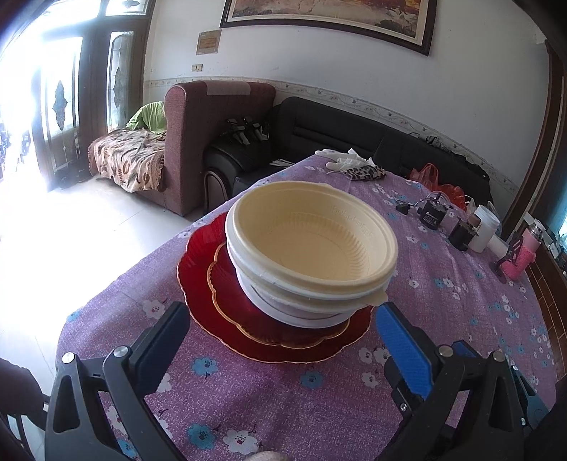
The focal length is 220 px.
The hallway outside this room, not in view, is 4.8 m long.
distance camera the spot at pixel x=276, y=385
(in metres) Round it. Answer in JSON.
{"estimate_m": 0.16}
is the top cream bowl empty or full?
The top cream bowl looks empty.
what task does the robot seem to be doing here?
Handling or stacking dishes
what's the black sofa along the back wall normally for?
Sitting on
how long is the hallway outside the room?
The hallway is 4.8 m long.
